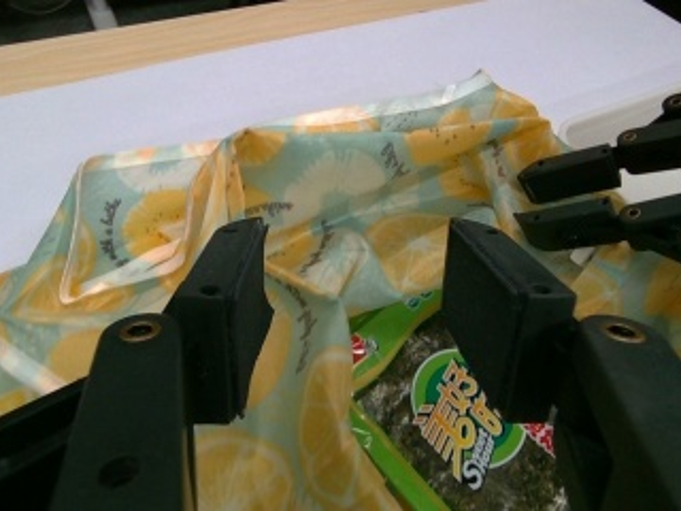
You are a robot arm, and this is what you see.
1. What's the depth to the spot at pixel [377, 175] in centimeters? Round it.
roughly 20 centimeters
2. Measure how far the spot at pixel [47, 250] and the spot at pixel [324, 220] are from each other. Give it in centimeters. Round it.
roughly 12 centimeters
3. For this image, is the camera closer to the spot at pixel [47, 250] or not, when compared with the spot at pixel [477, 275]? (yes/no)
no
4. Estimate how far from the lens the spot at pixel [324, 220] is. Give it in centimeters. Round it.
roughly 20 centimeters
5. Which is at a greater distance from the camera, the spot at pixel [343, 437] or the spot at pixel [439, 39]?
the spot at pixel [439, 39]
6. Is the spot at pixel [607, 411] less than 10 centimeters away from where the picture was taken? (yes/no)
yes
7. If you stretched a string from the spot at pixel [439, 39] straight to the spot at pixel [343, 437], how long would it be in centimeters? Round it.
roughly 36 centimeters
